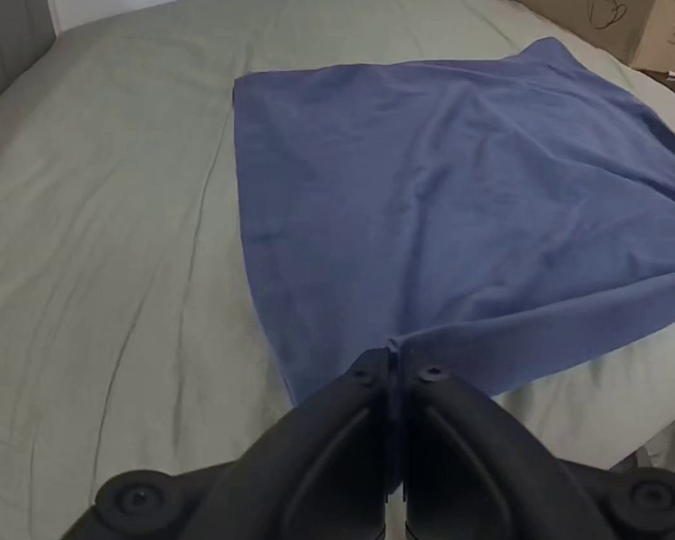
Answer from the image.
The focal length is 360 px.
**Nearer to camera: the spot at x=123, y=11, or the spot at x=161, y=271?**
spot at x=161, y=271

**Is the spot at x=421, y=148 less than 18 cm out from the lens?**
no

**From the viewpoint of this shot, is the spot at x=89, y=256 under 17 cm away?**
no

